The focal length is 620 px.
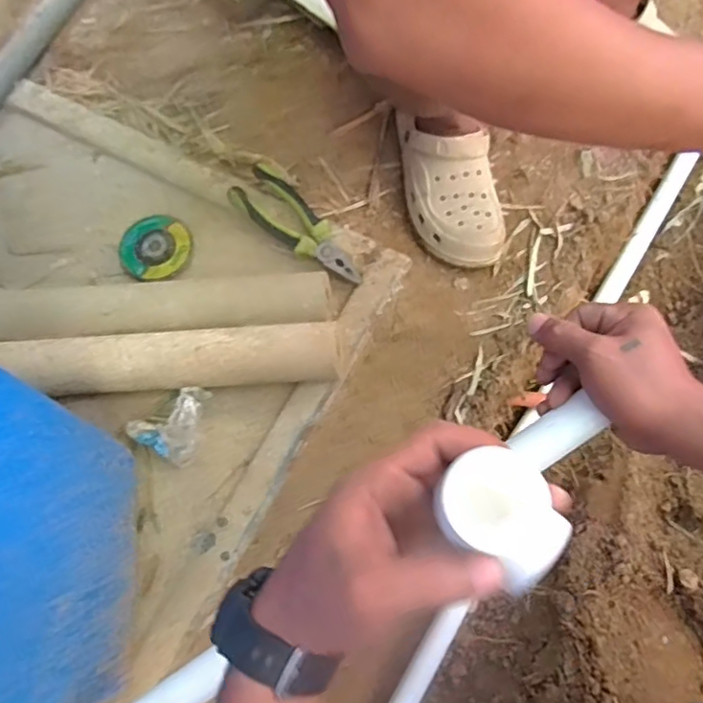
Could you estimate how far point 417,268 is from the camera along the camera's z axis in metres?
0.833

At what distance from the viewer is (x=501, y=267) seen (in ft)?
2.830

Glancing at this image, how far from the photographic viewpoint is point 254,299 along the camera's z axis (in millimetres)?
692

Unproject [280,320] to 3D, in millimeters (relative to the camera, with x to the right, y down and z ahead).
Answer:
(-75, -32, 690)

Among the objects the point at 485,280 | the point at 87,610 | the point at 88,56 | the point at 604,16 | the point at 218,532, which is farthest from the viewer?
the point at 88,56

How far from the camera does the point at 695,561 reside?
2.181ft

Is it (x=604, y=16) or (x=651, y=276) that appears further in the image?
(x=651, y=276)

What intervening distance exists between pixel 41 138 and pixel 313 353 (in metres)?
0.521

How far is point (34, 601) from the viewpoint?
46.5cm

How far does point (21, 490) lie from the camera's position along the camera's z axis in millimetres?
480

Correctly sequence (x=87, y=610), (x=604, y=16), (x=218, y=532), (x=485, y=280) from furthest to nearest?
(x=485, y=280)
(x=218, y=532)
(x=87, y=610)
(x=604, y=16)

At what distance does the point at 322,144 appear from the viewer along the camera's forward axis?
916mm

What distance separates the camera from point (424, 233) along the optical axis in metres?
0.835

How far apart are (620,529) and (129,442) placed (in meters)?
0.578

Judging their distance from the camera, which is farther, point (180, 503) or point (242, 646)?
point (180, 503)

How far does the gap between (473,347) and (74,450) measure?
1.568 feet

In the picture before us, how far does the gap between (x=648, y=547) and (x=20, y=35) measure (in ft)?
3.406

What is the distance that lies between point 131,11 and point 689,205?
873 mm

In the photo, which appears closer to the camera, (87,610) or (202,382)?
(87,610)

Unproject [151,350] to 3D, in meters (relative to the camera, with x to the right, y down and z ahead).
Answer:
(-0.206, 0.001, 0.679)

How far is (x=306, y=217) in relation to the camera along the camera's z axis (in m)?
0.768

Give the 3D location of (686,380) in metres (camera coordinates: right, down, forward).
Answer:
(0.211, 0.018, 0.372)

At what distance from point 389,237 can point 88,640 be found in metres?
0.585
